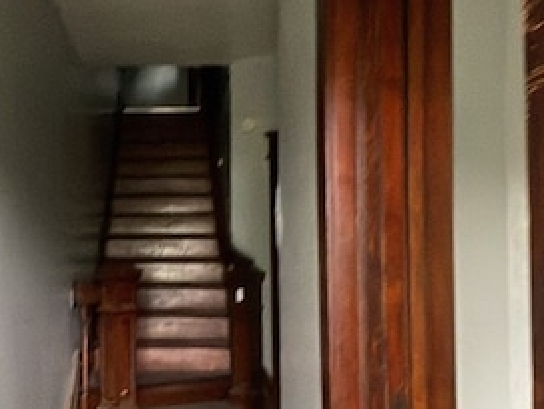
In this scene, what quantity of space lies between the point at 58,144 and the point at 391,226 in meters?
2.31

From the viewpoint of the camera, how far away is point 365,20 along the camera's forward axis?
142 cm

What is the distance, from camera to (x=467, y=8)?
9.81ft

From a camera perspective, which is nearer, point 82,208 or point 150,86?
point 82,208

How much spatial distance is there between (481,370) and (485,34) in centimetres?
138

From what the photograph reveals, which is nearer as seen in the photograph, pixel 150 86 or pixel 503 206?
pixel 503 206

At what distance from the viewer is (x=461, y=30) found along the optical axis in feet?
9.71

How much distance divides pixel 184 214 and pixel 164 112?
1.63 meters

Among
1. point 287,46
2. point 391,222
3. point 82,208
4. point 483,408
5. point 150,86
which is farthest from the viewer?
point 150,86

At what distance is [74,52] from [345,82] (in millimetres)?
2763

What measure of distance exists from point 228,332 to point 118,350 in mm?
1057

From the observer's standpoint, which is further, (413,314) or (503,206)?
(503,206)

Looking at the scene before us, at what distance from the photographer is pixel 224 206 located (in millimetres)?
5189

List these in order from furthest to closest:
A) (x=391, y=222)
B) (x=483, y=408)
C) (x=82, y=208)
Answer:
(x=82, y=208), (x=483, y=408), (x=391, y=222)

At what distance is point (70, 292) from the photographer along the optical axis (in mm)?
3488

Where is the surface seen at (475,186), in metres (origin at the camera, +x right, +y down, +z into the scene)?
(0.79, -0.06, 2.93)

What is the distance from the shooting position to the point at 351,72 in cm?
141

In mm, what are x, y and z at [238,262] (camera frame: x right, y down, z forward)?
(-227, 366, 4253)

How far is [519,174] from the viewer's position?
10.2 ft

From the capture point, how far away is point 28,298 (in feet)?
8.25

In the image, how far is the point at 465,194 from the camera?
2.91 meters

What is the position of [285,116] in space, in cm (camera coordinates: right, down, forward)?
(3, -25, 206)

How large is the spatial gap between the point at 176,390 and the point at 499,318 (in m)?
1.78
